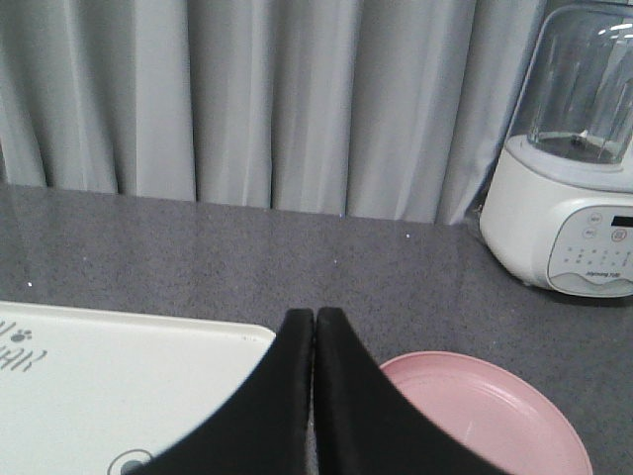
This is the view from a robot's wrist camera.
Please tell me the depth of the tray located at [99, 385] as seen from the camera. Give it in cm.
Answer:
46.1 cm.
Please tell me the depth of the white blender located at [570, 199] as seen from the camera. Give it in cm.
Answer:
58.9 cm.
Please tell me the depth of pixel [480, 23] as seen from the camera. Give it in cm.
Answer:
70.3 cm.
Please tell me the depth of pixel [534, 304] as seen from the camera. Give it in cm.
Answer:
64.8 cm.
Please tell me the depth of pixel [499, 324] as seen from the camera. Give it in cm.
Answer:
60.3 cm.
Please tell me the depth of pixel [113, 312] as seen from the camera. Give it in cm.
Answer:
53.8 cm.
